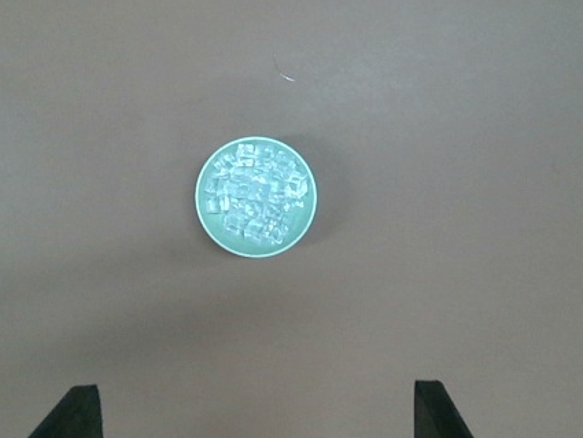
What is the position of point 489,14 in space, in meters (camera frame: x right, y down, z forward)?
(0.230, -0.238, 0.605)

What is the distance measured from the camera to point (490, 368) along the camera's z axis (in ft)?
2.20

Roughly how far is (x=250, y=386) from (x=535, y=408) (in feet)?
1.19

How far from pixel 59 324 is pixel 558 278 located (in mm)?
618

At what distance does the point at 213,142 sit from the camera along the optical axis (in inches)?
24.67

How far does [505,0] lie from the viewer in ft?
1.98

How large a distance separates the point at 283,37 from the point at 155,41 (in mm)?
148

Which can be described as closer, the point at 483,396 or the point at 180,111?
the point at 180,111

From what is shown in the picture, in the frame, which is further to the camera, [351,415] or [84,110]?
[351,415]

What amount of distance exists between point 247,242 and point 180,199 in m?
0.10

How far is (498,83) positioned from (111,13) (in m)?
0.46

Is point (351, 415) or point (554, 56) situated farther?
point (351, 415)

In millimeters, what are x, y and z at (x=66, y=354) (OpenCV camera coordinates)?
(-279, 168, 664)

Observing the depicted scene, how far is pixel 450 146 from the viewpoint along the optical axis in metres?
0.63

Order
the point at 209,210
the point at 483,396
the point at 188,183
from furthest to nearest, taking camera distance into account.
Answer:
the point at 483,396, the point at 188,183, the point at 209,210

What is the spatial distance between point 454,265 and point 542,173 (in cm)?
15.2

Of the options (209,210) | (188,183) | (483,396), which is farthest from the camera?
(483,396)

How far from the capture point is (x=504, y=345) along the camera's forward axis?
0.67 metres

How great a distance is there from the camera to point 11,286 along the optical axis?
2.136 feet

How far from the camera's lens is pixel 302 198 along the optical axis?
59.4 cm

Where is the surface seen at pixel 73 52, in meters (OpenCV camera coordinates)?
(-0.254, -0.194, 0.610)

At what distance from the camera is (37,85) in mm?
615

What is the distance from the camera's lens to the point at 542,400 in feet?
2.22
